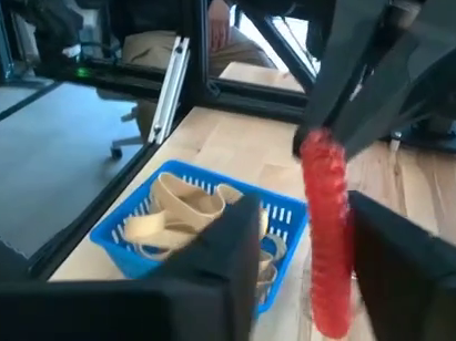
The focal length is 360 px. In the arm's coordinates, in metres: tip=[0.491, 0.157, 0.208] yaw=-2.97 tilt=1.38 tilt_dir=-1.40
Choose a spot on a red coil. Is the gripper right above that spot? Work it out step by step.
Red coil: at (328, 236)
Spot straight below the gripper: (309, 203)
Offset right in the picture ≈ 0.003 m
Offset up in the picture ≈ -0.018 m
Picture right, in the arm's axes = (cos(yaw), sin(yaw)) = (cos(-2.97), sin(-2.97)) = (-0.985, -0.171)
Picture up, in the arm's axes = (-sin(yaw), cos(yaw)) = (0.171, -0.985)
Move = offset right * picture right + offset up * picture up = 0.003 * (-0.985, -0.171) + (-0.018) * (0.171, -0.985) = (-0.006, 0.017) m
Target = tip + move = (0.491, 0.157) + (-0.006, 0.017) = (0.485, 0.174) m
Distance to move = sqrt((-0.006)^2 + 0.017^2) = 0.018 m
Lined up (within 0.02 m)? 0.018 < 0.02, so yes
